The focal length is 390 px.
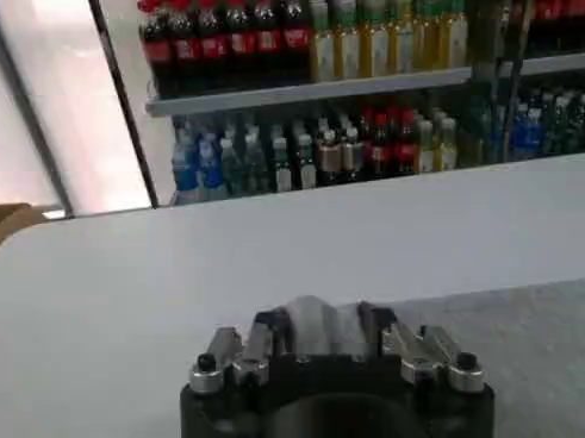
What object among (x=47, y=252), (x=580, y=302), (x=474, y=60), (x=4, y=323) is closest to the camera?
(x=580, y=302)

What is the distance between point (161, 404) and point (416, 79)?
1064mm

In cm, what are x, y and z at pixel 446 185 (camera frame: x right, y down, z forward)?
(12.8, -2.8, 32.4)

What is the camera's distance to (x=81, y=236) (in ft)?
1.044

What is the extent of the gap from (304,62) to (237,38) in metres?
0.183

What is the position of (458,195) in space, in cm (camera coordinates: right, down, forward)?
(13.1, -1.8, 30.7)

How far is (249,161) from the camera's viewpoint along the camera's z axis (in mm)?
1154

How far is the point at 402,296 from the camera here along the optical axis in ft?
0.730

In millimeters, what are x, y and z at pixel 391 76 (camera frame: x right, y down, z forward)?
(262, -376, 1035)

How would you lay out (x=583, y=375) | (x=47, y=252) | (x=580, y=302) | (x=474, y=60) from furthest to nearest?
(x=474, y=60), (x=47, y=252), (x=580, y=302), (x=583, y=375)

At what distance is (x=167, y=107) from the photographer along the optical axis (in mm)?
1013

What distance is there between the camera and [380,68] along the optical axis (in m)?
1.048

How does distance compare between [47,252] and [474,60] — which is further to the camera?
[474,60]

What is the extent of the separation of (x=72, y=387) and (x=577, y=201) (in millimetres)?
346

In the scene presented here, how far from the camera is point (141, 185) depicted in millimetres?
1879

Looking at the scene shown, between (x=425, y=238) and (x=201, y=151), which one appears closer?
(x=425, y=238)

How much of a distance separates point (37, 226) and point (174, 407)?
0.244m

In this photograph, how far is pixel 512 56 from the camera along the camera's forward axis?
3.128 feet

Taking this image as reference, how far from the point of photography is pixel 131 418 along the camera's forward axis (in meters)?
0.178

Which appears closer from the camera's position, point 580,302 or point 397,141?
point 580,302

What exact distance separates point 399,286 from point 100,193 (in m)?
1.921

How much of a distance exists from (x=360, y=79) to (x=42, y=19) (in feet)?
4.204

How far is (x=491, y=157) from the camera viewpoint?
1101 millimetres
